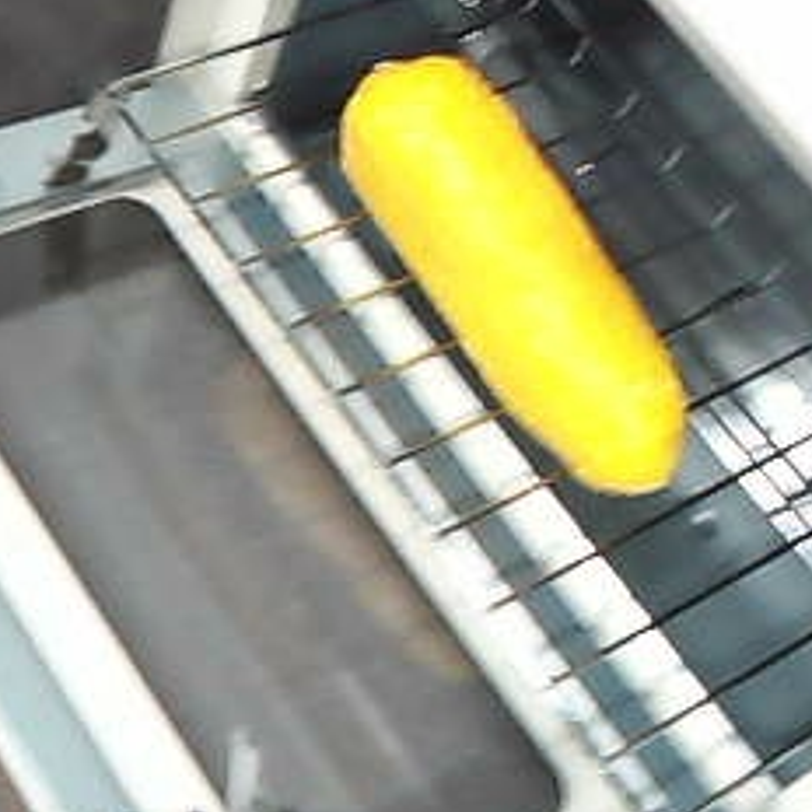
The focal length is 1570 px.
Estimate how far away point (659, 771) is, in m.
0.42
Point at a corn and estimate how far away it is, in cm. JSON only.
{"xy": [442, 166], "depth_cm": 41.2}
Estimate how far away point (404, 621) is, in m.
0.48
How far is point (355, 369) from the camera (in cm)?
48.3
